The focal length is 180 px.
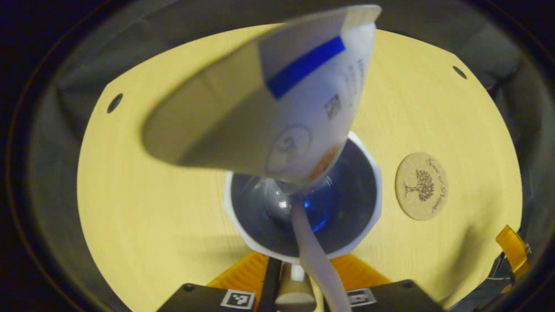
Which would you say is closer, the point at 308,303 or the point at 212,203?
the point at 308,303

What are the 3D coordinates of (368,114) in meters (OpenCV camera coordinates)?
(0.134, -0.075, 0.237)

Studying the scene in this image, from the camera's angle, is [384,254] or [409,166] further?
[409,166]

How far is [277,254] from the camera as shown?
0.278ft

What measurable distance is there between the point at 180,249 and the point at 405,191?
0.33 meters

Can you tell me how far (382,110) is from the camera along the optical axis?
237 millimetres

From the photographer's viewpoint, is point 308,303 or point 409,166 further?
point 409,166

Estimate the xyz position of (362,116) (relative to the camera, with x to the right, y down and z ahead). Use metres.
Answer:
(0.123, -0.069, 0.237)

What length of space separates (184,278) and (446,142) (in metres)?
0.50

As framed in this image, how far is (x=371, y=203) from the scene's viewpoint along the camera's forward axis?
0.285 ft

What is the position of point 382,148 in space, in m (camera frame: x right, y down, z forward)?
(0.146, -0.014, 0.219)

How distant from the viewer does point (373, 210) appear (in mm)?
82

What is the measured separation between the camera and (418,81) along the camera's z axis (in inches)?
10.04

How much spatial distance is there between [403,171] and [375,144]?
60 millimetres

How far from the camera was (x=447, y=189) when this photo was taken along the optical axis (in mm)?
184

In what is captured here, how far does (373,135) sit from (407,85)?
0.17 m

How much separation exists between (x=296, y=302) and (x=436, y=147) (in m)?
0.31

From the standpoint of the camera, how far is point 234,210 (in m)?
0.09

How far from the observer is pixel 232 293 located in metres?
0.06

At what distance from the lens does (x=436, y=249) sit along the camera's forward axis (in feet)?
0.51
